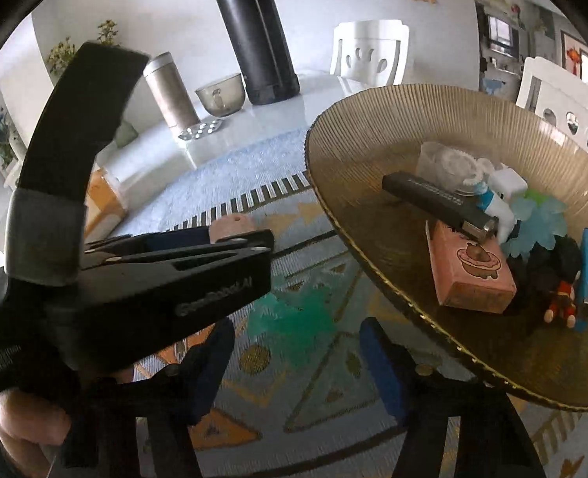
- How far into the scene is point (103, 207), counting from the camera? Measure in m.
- 0.227 metres
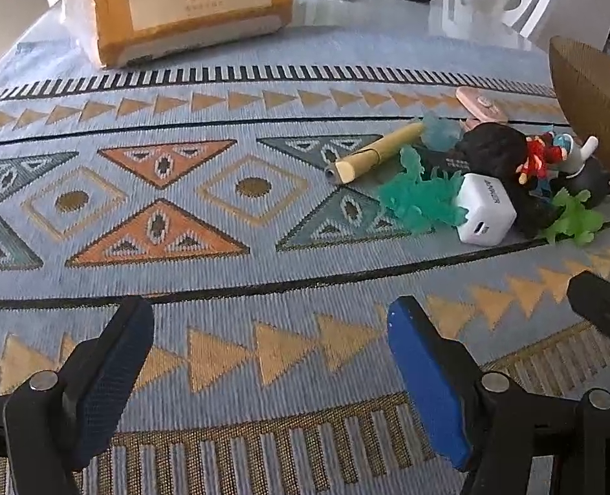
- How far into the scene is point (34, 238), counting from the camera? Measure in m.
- 0.163 metres
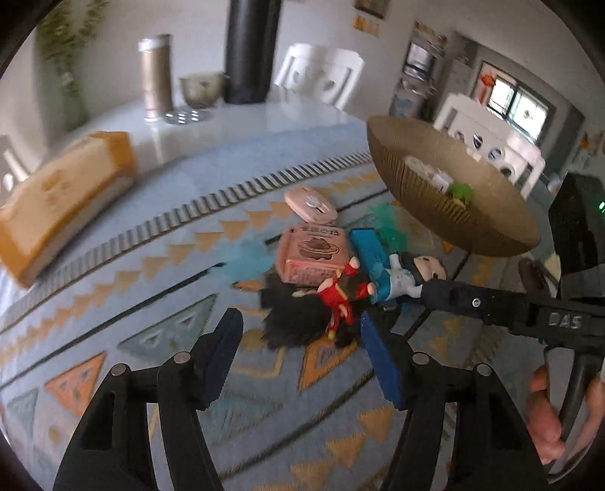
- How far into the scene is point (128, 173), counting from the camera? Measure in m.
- 0.194 metres
